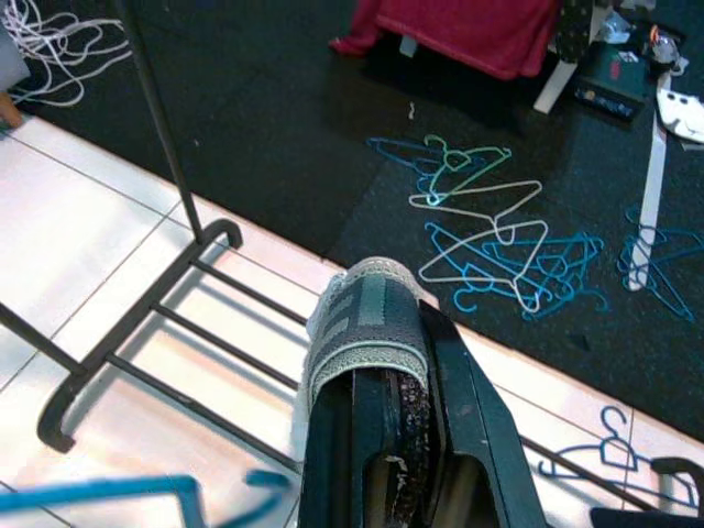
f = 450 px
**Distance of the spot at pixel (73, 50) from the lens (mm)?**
1172

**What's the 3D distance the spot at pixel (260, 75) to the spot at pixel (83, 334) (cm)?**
80.1

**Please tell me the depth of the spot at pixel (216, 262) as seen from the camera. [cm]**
93.2

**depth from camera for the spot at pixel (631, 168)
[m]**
1.241

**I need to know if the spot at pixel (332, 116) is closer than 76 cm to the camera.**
Nope

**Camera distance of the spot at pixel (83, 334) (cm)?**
82.0

